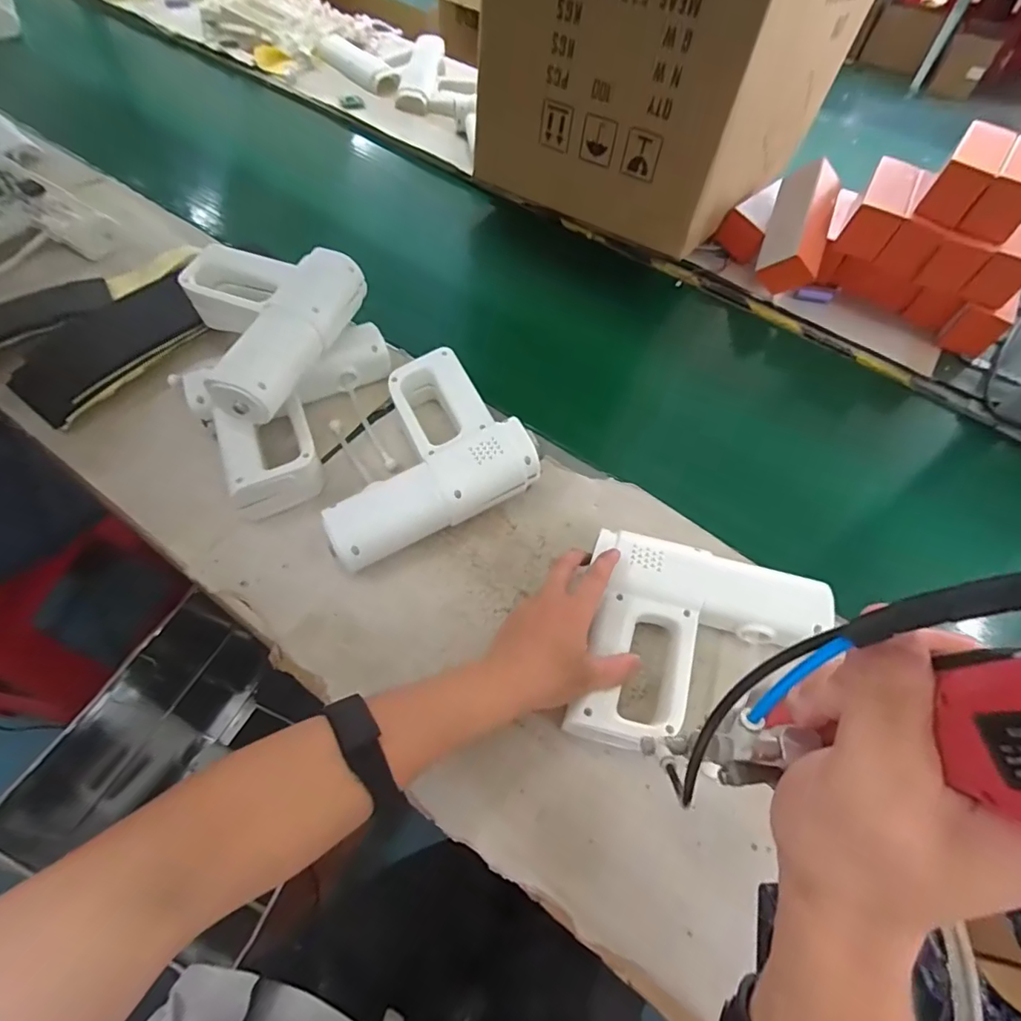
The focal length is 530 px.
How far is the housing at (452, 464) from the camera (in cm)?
54.2
